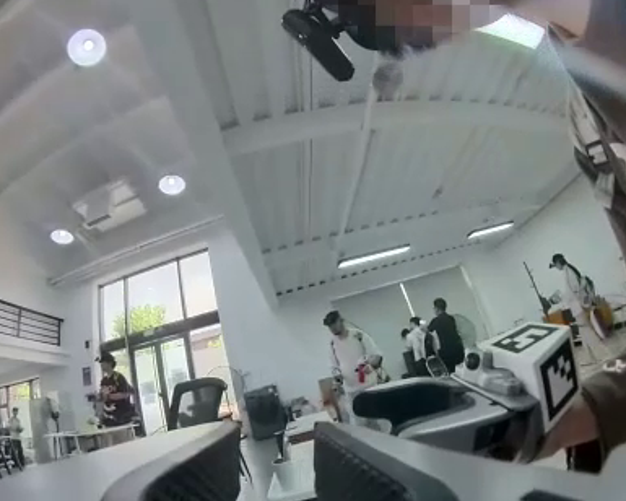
The spot at pixel (90, 389) vs the spot at pixel (478, 158): is the first one farther from the camera? Write 1 for yes and 0 for no.
1
distance from camera to the spot at pixel (70, 252)? Roughly is fine.
I'd estimate 14ft.
Is the spot at pixel (95, 231) nearer the camera than the spot at pixel (391, 251), or is it the reverse?
The spot at pixel (391, 251) sits closer.
How far is the spot at pixel (124, 173) from where the picture was taken? Roughly is fine.
The spot at pixel (124, 173) sits about 13ft away.
What distance separates the spot at pixel (391, 251) from the spot at pixel (124, 173)? Roughly is fine.
About 17ft.
what depth is the spot at pixel (290, 378) at
Roughly is fine.
It's roughly 13ft from the lens.
What is the true 3D distance from the spot at pixel (478, 158) to the spot at pixel (95, 231)? Roughly is fine.
The distance is about 24ft.
